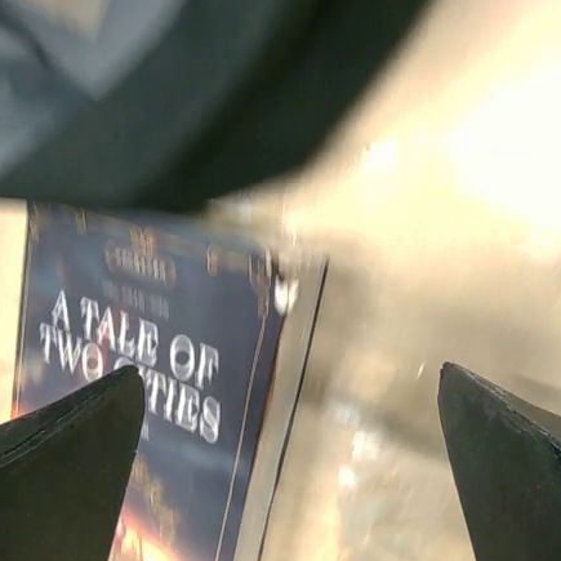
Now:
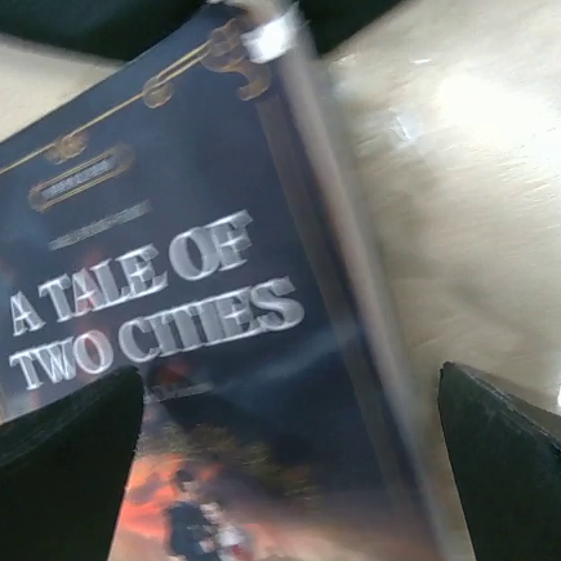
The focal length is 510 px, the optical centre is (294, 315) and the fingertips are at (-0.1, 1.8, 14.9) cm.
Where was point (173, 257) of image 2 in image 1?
[173, 345]
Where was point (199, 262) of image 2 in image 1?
[185, 361]
